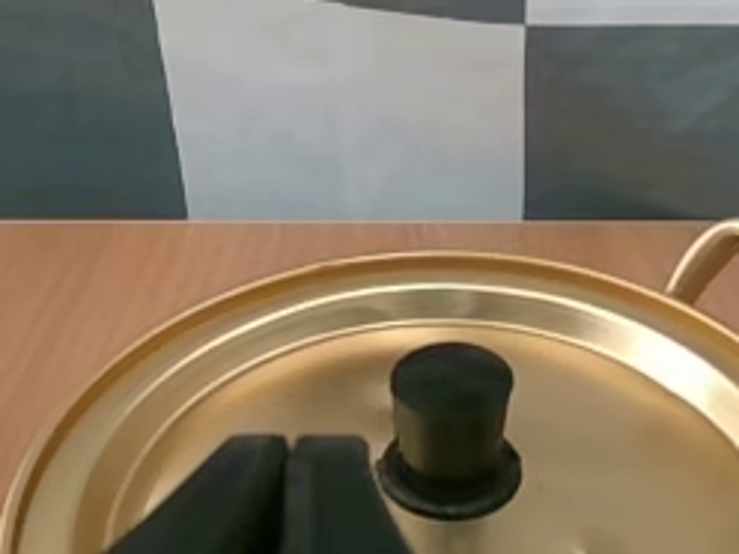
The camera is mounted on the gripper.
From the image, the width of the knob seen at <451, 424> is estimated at 2.1 cm.
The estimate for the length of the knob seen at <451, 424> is 3.4 cm.
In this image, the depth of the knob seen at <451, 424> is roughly 22.0 cm.
